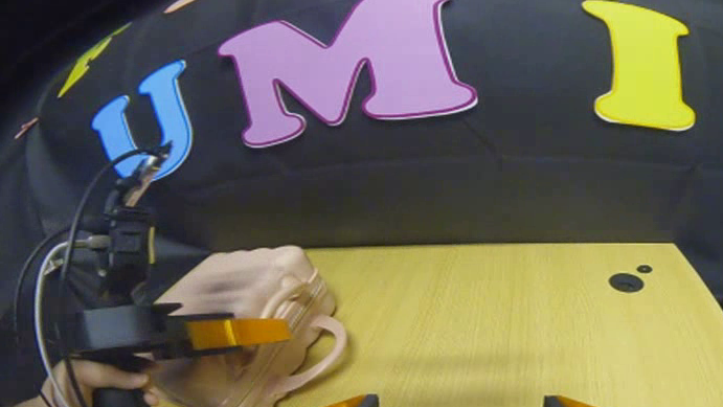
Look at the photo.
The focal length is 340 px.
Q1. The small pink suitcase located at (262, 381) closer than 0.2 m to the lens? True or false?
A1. False.

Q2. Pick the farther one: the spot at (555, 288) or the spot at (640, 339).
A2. The spot at (555, 288).

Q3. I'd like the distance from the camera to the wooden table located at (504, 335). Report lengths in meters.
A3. 0.352 m.

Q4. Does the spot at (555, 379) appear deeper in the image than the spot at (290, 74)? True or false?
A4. False.

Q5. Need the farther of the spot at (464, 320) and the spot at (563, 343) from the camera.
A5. The spot at (464, 320).

